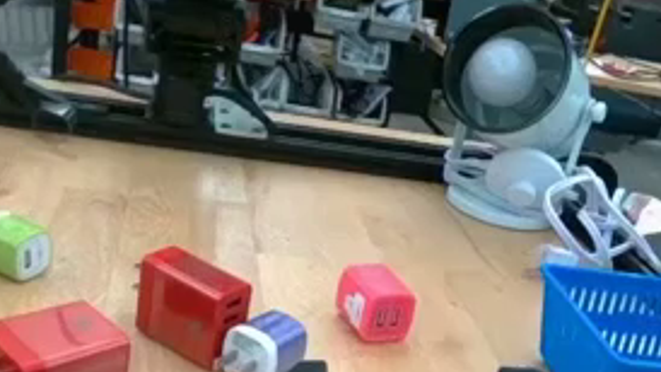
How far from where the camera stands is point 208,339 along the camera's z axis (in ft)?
1.301

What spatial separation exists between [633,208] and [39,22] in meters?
2.439

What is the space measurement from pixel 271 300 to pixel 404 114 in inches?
86.86

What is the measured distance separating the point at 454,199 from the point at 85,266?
36.2 cm

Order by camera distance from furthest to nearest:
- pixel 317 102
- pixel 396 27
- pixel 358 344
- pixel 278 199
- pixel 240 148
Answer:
1. pixel 317 102
2. pixel 396 27
3. pixel 240 148
4. pixel 278 199
5. pixel 358 344

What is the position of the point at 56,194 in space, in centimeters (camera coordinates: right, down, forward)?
(-20.3, 0.7, 58.1)

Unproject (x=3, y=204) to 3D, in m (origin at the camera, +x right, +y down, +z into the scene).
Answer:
(-0.230, 0.013, 0.550)

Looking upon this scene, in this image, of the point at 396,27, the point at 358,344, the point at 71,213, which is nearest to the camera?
the point at 358,344

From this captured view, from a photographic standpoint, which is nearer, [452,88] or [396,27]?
[452,88]

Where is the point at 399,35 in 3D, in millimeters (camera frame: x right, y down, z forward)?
(203, -440, 2357)

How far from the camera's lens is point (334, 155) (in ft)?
2.502

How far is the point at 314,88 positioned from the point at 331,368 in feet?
6.920

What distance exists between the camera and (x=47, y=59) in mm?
2718

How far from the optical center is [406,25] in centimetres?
235.5

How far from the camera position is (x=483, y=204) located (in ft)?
2.316

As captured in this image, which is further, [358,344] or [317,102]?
[317,102]

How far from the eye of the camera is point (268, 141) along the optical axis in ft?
2.445

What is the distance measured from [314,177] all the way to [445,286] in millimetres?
214

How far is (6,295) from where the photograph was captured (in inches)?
17.14

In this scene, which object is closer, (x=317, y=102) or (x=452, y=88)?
(x=452, y=88)

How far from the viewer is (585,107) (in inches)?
26.36

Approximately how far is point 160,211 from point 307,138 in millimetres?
232

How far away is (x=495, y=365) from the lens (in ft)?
1.520
